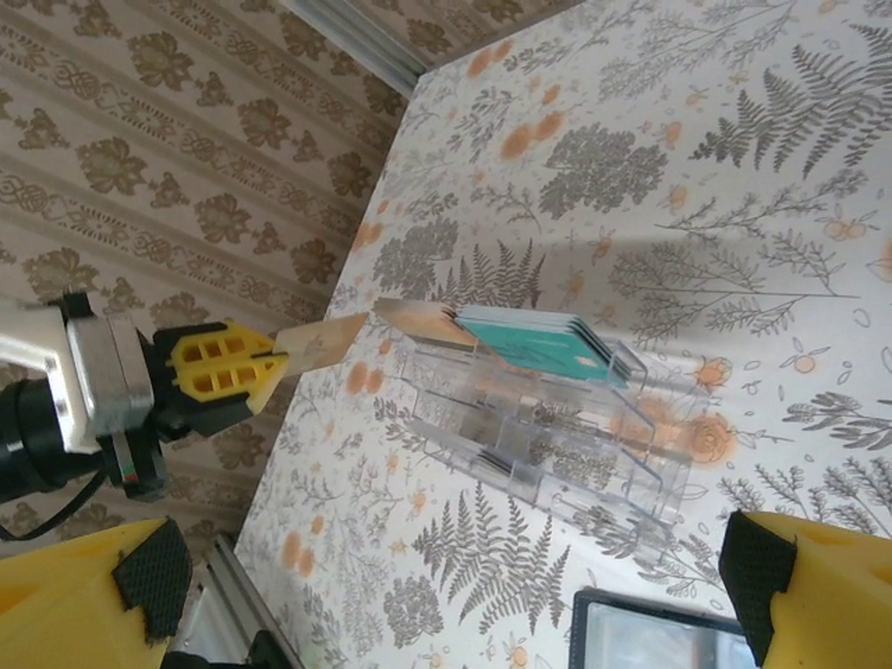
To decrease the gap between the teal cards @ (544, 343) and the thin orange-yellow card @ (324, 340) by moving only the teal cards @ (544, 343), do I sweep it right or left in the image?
Left.
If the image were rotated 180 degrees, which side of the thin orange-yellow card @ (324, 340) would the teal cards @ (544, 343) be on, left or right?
Left.
